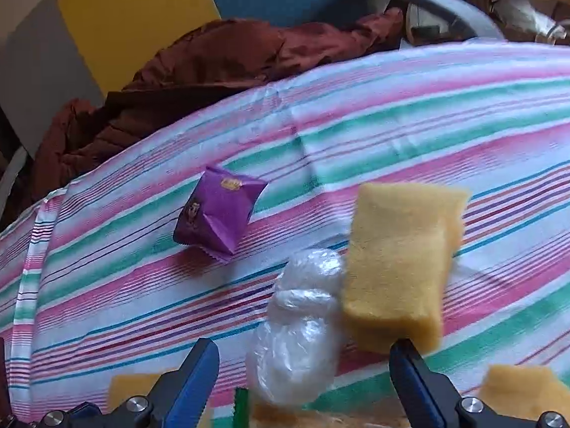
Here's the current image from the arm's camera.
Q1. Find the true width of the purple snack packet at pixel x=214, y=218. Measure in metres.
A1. 0.041

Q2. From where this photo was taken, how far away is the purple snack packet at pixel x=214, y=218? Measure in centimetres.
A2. 17.7

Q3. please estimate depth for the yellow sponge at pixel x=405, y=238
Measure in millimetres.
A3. 119

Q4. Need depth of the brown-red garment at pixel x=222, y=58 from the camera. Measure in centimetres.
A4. 33.0

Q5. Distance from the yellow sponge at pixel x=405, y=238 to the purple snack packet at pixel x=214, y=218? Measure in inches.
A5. 4.4

